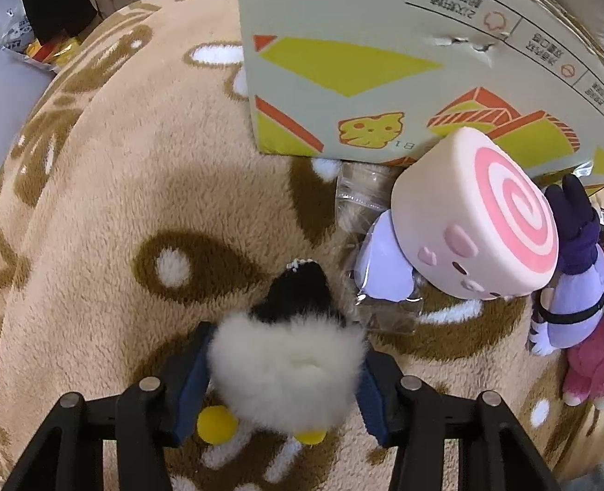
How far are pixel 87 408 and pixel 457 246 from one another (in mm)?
134

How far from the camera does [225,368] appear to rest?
0.08 meters

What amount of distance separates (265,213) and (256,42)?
7.6 cm

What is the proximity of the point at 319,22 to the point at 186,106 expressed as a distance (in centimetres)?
11.3

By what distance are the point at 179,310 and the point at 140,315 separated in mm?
21

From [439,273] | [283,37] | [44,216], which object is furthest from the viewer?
[44,216]

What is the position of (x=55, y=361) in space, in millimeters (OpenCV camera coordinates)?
(-137, 65, 105)

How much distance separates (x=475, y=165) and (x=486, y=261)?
0.113 feet

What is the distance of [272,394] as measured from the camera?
0.249ft

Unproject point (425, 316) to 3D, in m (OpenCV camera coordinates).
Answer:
(0.062, 0.035, 0.131)

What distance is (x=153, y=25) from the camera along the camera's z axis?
189 millimetres

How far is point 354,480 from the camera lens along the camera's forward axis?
0.352 ft

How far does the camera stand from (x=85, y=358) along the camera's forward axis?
10.8cm

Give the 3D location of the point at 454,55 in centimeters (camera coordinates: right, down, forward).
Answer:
(5.1, -6.1, 6.7)

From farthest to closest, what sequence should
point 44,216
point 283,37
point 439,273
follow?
1. point 44,216
2. point 439,273
3. point 283,37

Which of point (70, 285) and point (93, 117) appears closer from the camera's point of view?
point (70, 285)

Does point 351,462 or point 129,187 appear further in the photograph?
point 129,187

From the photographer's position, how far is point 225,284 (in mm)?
123

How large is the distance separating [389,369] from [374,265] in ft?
0.16

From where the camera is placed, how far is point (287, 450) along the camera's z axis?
0.11 metres

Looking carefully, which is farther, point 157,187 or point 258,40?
point 157,187

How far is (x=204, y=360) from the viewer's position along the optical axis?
0.09m

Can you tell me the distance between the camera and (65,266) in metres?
0.12
